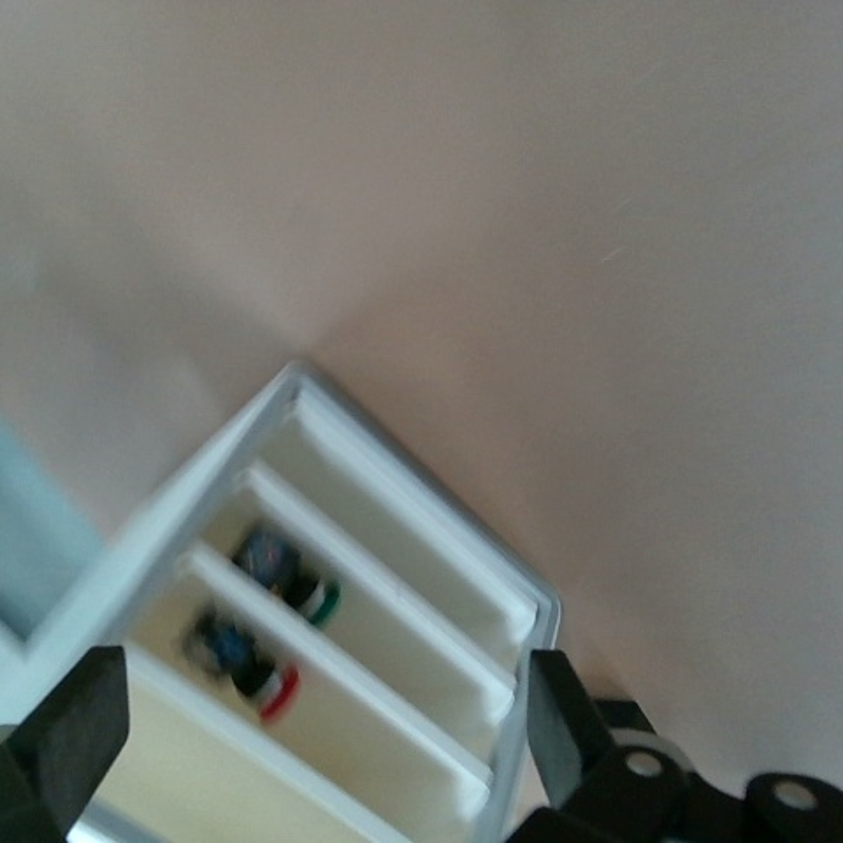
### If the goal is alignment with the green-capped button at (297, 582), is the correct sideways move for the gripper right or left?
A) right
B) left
B

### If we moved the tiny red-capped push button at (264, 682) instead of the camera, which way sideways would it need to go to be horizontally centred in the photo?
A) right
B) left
A

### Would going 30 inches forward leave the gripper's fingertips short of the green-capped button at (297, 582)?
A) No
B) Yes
A

